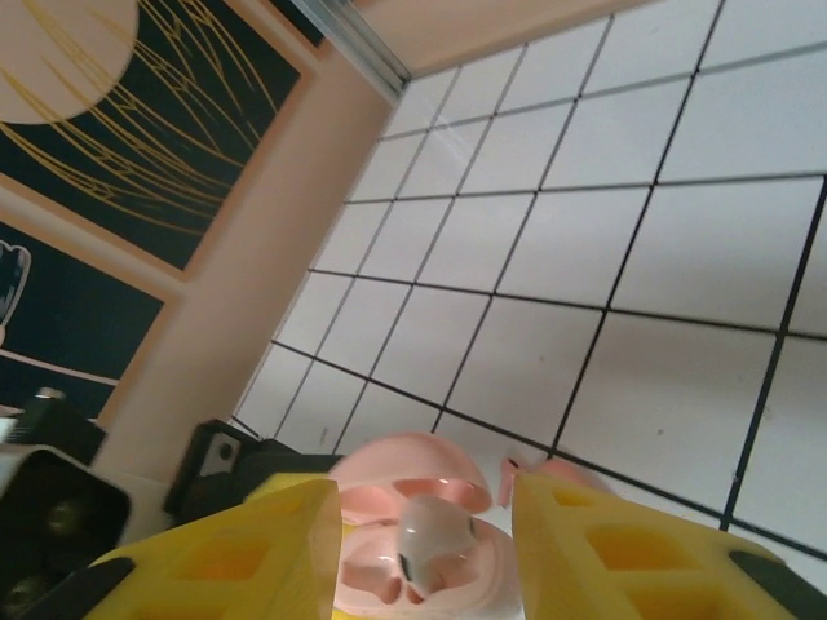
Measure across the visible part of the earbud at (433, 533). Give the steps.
Physical span ≈ 1.8 cm
Edge pixels: (404, 574), (454, 505)
Apparent span = √((454 − 404)² + (574 − 505)²) = 85 px
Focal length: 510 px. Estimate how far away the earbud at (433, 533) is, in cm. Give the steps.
Distance = focal length × physical span ÷ apparent span = 510 × 1.8 ÷ 85 = 10.8 cm
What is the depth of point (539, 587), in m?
0.075
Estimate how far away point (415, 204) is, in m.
0.554
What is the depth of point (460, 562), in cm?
11.0
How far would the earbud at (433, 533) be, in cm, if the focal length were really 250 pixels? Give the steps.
Distance = focal length × physical span ÷ apparent span = 250 × 1.8 ÷ 85 = 5.3 cm
